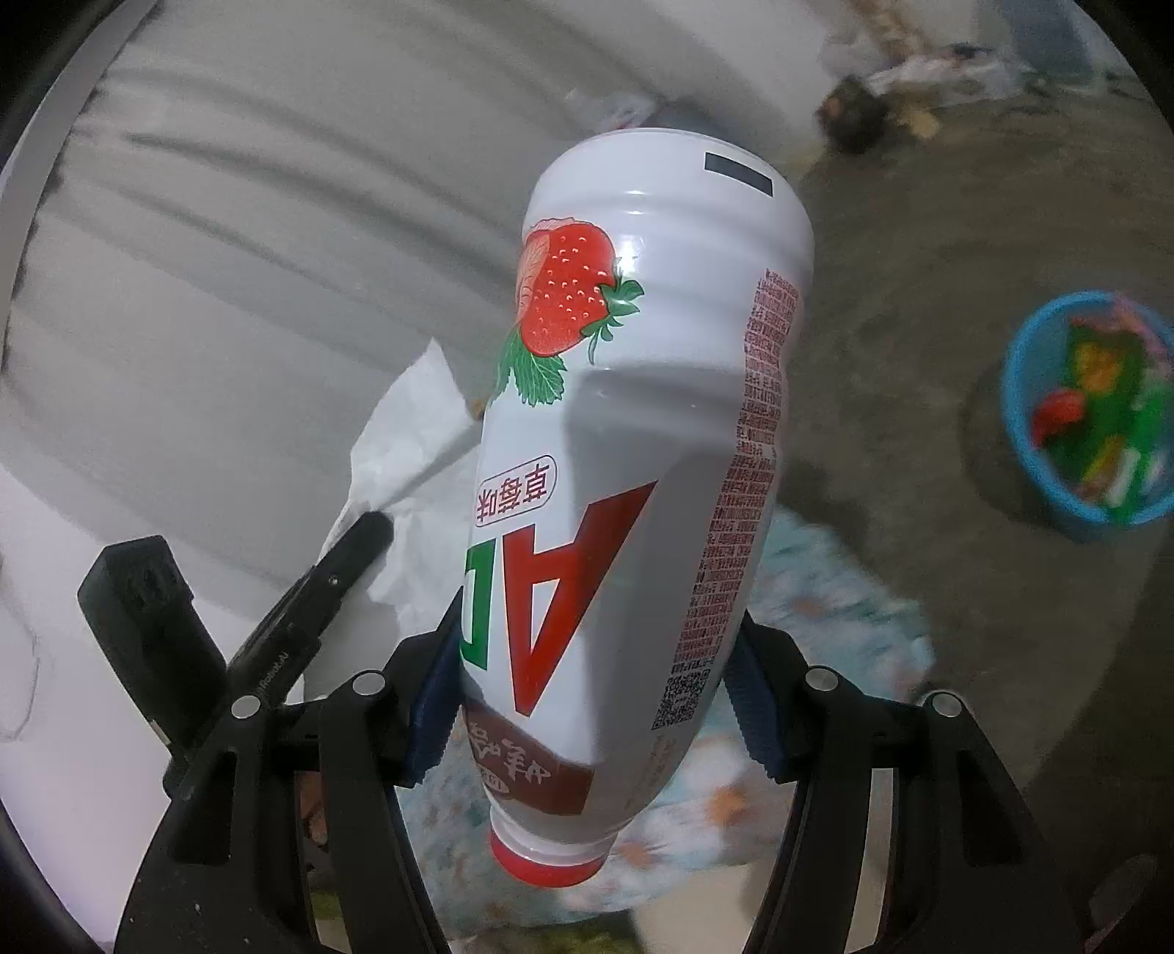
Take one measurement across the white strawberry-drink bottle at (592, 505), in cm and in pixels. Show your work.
Actual size ≈ 5.8 cm
Edges: (475, 482), (765, 539)
Size in the image = √((765 − 475)² + (539 − 482)²) = 296 px
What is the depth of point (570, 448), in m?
0.07
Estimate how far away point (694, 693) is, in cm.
8.3
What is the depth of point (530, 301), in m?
0.08
